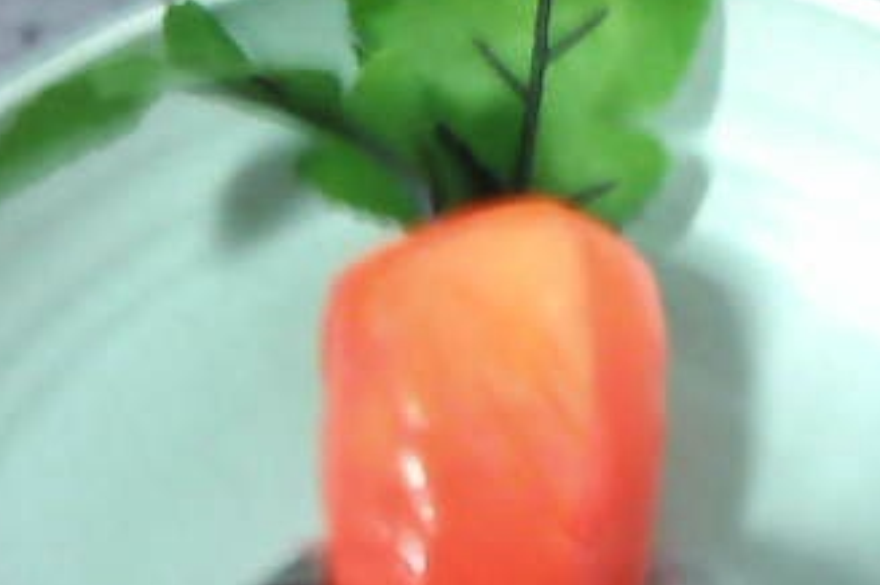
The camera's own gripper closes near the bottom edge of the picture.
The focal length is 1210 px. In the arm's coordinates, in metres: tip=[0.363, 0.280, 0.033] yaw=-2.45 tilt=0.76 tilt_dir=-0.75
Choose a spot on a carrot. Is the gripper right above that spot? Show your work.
Carrot: pixel (486, 484)
Going straight down, the gripper lands at: (492, 578)
Error right in the image ≈ 0.002 m
Error up in the image ≈ 0.005 m
Image right, in the arm's axes = (cos(yaw), sin(yaw)) = (cos(-2.45), sin(-2.45)) = (-0.770, -0.638)
Image up, in the arm's axes = (-sin(yaw), cos(yaw)) = (0.638, -0.770)
Move = error right * image right + error up * image up = 0.002 * (-0.770, -0.638) + 0.005 * (0.638, -0.770) = (0.002, -0.005) m
Target = tip + move = (0.363, 0.280) + (0.002, -0.005) = (0.365, 0.275) m
Distance to move = sqrt(0.002^2 + (-0.005)^2) = 0.005 m
Lined up (within 0.02 m)? 0.005 < 0.02, so yes
